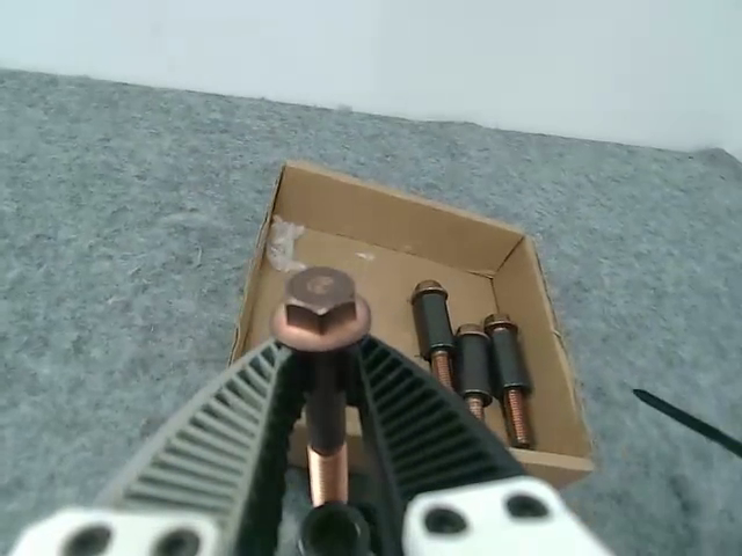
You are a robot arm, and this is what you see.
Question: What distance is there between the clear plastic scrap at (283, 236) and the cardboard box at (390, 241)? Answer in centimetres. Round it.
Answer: 7 cm.

